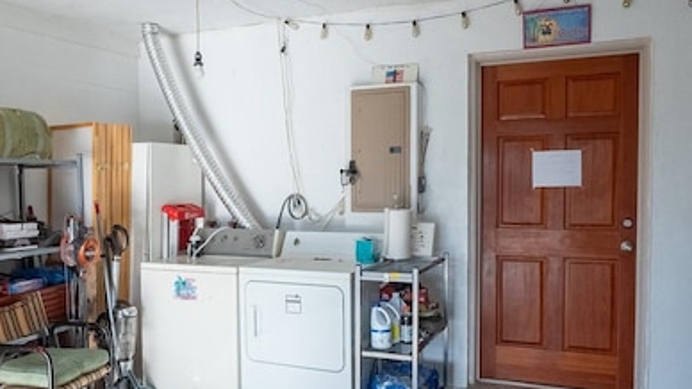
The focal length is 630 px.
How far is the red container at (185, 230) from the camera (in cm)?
400.8
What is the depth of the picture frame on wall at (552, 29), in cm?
350.6
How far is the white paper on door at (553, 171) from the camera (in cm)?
369.5
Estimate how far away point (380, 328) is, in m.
3.254
